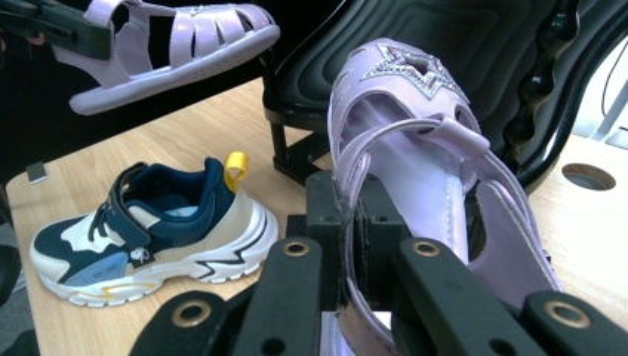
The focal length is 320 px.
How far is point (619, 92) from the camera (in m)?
1.319
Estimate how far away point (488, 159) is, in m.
0.112
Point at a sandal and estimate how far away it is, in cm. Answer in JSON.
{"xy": [222, 33], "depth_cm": 23.3}
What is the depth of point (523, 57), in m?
0.259
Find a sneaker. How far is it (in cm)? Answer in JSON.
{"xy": [176, 224], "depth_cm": 25.2}
